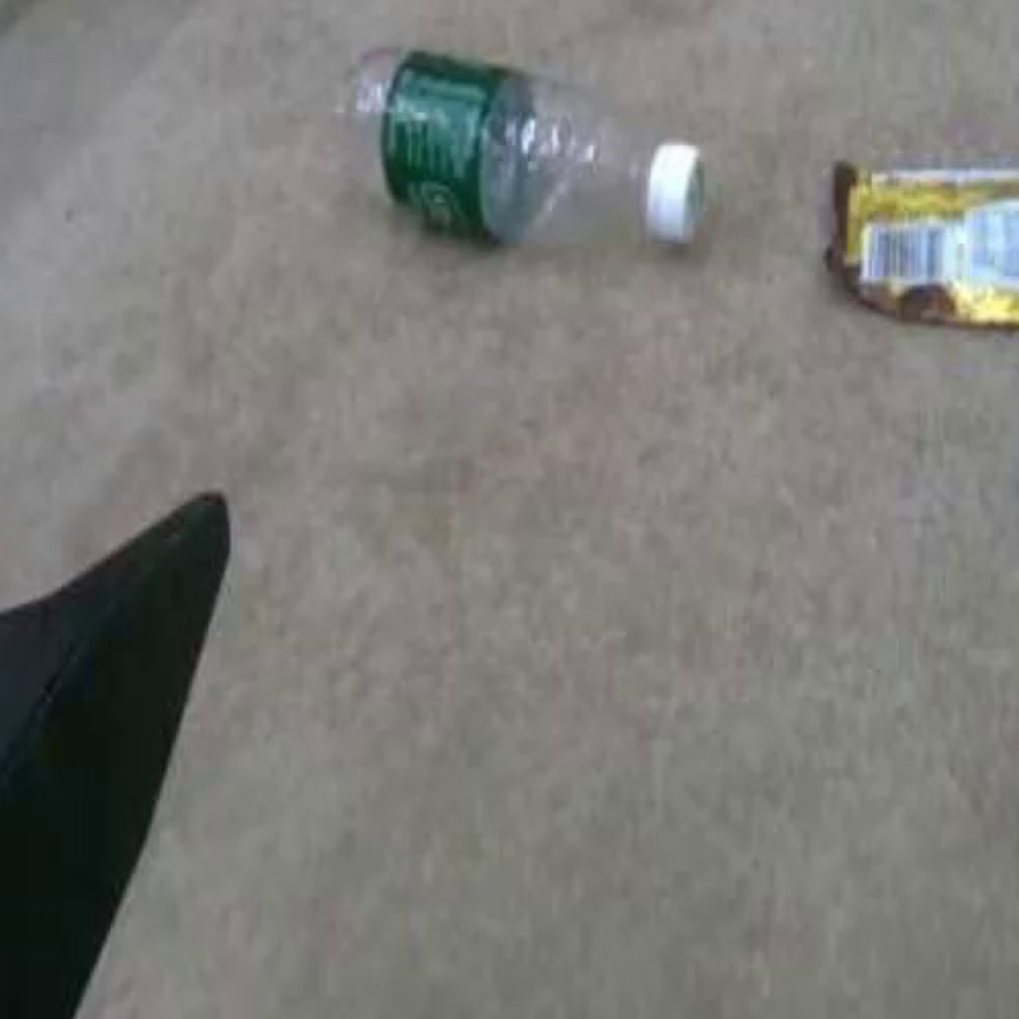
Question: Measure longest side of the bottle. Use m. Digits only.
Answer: 0.149

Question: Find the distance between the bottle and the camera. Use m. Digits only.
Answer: 0.451

